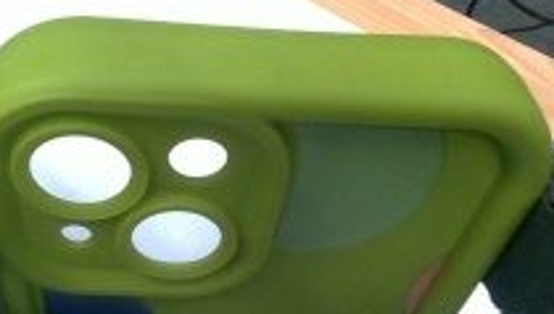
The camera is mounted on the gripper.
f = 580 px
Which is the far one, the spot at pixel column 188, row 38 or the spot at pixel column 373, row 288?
The spot at pixel column 373, row 288

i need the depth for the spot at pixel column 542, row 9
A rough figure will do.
Approximately 155 cm

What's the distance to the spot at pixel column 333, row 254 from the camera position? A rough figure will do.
Approximately 8 cm

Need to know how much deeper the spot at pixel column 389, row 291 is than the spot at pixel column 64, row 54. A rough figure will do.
Approximately 3 cm

